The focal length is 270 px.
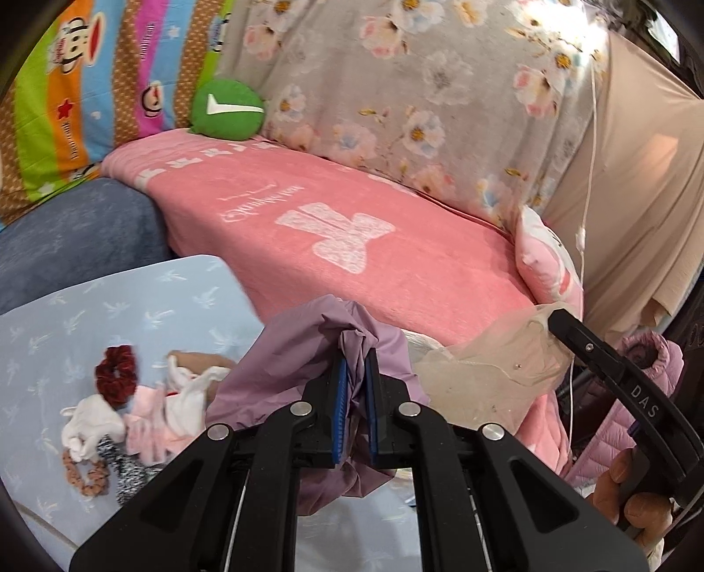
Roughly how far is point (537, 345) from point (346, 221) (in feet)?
1.78

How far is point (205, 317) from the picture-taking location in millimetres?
362

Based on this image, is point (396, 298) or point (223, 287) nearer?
point (223, 287)

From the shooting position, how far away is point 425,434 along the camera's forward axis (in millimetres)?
67

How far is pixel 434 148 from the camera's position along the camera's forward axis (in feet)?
2.82

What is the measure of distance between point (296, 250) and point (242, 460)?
44.7 cm

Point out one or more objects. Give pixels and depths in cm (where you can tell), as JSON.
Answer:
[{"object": "translucent beige bag", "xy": [493, 365], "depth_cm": 15.8}, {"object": "pink blanket", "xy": [352, 229], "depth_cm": 61.8}, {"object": "dark red scrunchie", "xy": [117, 374]}, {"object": "light blue sheet", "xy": [132, 299], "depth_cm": 32.4}, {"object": "purple bag", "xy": [304, 352], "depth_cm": 11.7}]

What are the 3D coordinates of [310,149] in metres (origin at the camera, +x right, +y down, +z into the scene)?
(-0.208, -0.603, 1.060)

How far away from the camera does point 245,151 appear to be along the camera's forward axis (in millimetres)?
847

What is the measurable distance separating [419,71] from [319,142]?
0.52m

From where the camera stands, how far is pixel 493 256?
2.504 ft

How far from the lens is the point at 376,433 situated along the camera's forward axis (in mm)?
72

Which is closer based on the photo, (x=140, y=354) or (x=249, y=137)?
(x=140, y=354)

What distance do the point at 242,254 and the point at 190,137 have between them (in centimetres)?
78.8

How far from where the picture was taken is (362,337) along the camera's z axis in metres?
0.12

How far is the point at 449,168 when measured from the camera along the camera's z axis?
0.88 meters

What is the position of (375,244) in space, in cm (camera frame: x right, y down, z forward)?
(3.7, -9.6, 59.5)

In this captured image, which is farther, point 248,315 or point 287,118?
point 287,118
